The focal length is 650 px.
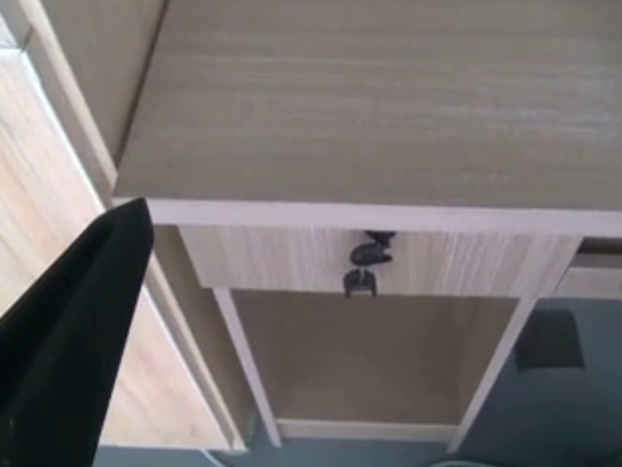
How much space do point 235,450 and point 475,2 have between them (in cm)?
76.1

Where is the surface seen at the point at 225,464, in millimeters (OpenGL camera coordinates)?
(-133, -364, -1035)

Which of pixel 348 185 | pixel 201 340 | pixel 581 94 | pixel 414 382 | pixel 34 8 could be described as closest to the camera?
pixel 34 8

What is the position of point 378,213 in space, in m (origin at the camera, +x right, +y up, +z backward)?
(0.044, 0.012, -0.421)

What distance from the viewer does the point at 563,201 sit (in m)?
0.413

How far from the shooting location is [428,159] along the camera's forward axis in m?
0.435

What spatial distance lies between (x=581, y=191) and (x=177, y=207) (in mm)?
259

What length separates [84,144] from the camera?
1.354 feet

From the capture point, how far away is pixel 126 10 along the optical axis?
459mm

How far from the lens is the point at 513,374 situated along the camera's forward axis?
1.101 meters

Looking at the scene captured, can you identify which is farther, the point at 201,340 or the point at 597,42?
the point at 201,340

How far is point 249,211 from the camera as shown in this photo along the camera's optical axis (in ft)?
1.401

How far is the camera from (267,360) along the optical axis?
819 millimetres

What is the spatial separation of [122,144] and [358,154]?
0.162 meters

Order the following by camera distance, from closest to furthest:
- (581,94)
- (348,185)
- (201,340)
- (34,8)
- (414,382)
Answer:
(34,8), (348,185), (581,94), (201,340), (414,382)

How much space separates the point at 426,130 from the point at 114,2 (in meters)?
0.223

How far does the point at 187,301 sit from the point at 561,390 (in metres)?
0.726

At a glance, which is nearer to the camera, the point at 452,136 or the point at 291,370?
the point at 452,136

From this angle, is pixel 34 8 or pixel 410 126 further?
pixel 410 126

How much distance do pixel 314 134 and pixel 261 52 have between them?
92mm

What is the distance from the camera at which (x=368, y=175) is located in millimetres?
429

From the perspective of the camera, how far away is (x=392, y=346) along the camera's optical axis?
3.293 ft

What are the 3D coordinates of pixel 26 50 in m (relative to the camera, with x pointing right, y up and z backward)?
(-0.145, 0.093, -0.345)
